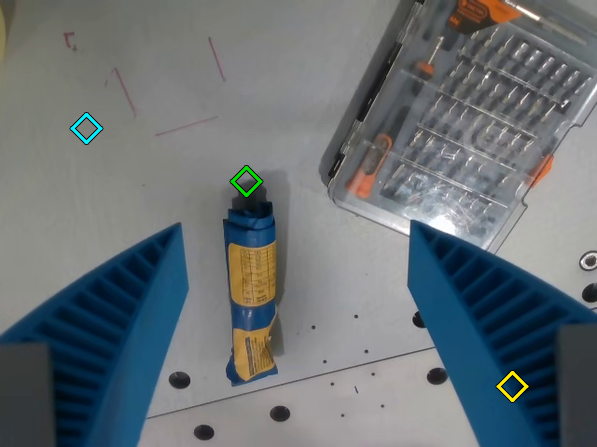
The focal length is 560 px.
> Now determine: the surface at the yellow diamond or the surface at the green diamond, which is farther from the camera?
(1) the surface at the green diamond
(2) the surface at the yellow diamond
(1)
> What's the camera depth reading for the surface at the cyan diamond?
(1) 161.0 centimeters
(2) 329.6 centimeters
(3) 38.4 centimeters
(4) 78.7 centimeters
(3)
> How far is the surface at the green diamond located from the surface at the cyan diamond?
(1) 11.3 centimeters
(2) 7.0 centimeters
(1)
